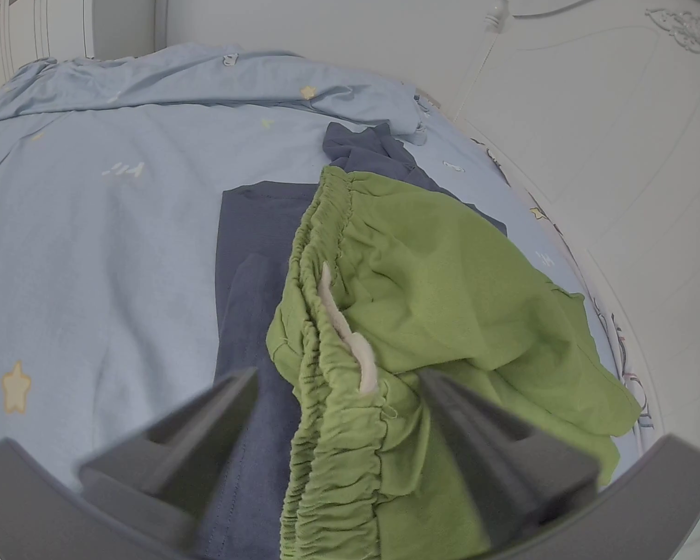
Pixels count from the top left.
- Could you figure out which of the point at (329, 153) and the point at (518, 191) is farther away? Tell me briefly.
- The more distant is the point at (518, 191).
- Which is nearer to us in this shot, the point at (364, 50) or the point at (158, 409)? Tell me briefly.
- Closer: the point at (158, 409)
- Which object lies further away from the lens, the point at (265, 220) or the point at (319, 256)? Tell me briefly.
- The point at (265, 220), it's more distant.
- camera to the point at (172, 182) distance pls
Give it in millimetres. Tell me briefly.
- It's roughly 197 mm from the lens.
